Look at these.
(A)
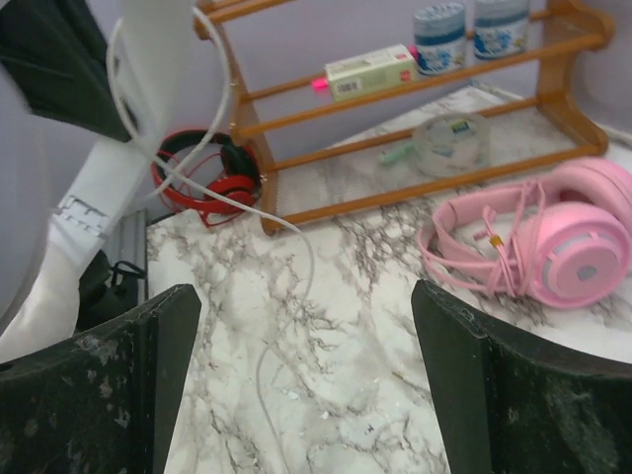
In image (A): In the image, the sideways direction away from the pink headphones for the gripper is left.
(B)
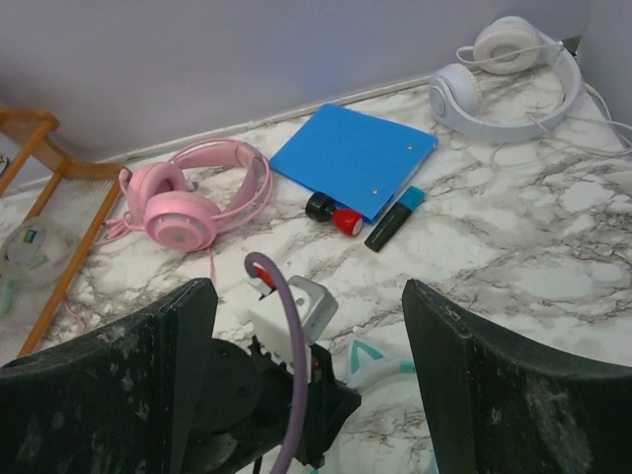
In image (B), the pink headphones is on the left.
